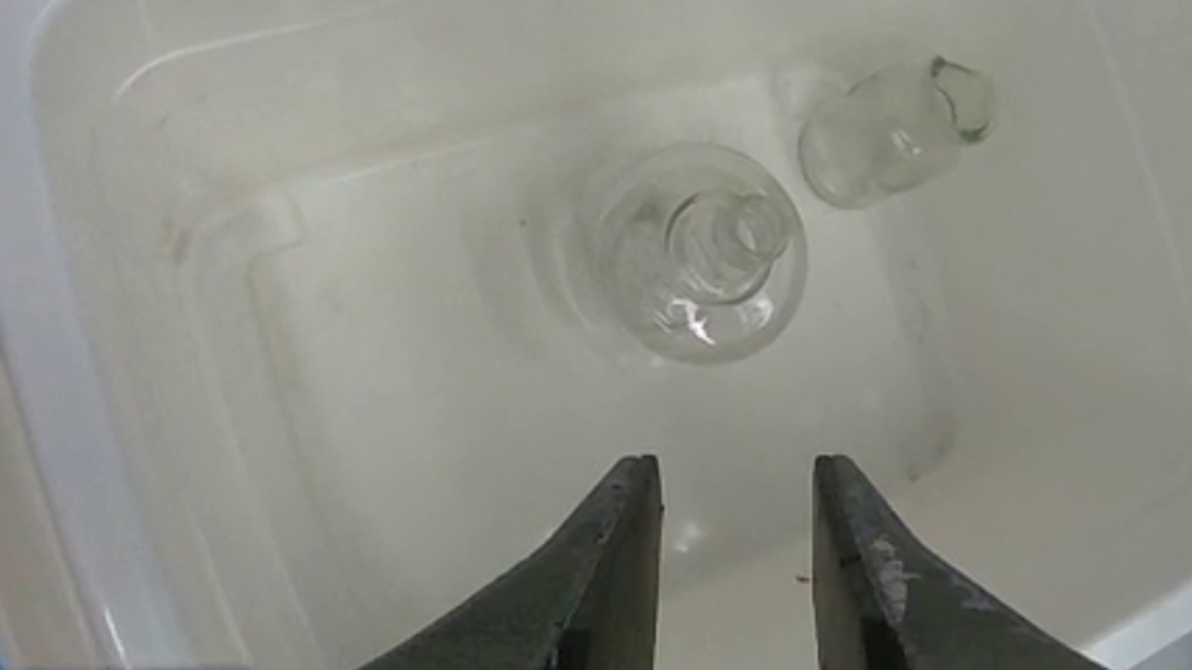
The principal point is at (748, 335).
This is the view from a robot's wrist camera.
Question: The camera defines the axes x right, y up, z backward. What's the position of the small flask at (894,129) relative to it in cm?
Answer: (5.4, 7.6, -40.5)

